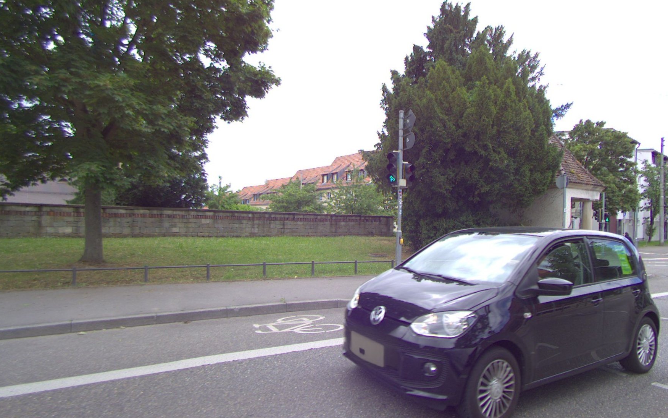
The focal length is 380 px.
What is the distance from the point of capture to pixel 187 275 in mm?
8011

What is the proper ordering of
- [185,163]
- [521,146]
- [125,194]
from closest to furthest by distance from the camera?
[185,163]
[521,146]
[125,194]

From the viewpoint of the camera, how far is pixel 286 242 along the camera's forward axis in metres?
15.4

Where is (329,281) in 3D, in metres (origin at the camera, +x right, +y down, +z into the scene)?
(-0.09, 1.50, 8.04)

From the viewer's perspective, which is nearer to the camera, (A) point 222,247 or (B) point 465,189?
(A) point 222,247

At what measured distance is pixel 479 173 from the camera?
1269cm

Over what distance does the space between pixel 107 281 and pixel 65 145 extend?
2.72m

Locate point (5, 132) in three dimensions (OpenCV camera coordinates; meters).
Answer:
(-6.80, -1.52, 7.98)

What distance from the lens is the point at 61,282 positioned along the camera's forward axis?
671 centimetres

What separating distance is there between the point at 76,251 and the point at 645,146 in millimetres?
59028

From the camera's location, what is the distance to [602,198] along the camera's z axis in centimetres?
2751

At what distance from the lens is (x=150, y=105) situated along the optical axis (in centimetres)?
716

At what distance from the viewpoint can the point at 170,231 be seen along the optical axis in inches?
663

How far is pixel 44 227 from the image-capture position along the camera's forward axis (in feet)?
47.8

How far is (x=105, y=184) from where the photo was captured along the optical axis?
24.1ft

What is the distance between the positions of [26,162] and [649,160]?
61096mm

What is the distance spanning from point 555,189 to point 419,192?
5.32 metres

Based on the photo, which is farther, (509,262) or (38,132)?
(38,132)

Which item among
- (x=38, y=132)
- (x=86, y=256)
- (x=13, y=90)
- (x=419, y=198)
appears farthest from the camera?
(x=419, y=198)

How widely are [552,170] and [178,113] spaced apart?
13288 millimetres

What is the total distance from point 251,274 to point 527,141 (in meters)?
10.0

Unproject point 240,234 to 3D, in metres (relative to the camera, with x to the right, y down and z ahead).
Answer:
(-4.29, 1.12, 17.28)

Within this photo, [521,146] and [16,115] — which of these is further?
[521,146]
